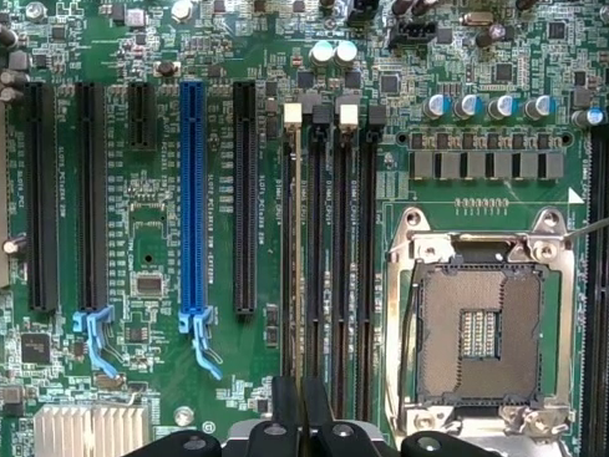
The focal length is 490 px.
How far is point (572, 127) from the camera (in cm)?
19.8
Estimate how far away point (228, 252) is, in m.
0.201
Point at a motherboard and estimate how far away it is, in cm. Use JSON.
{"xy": [152, 264], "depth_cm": 20.1}
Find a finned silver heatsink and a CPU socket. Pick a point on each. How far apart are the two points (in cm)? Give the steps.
Finned silver heatsink: at (90, 445), depth ≈ 19.8 cm
CPU socket: at (481, 333), depth ≈ 20.0 cm
Difference in the image plane ≈ 16.6 cm
Depth difference = 20.0 - 19.8 = 0.2 cm
Total distance = √(difference in the image plane² + depth difference²) = √(16.6² + 0.2²) = 16.6 cm
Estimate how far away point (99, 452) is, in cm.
19.8
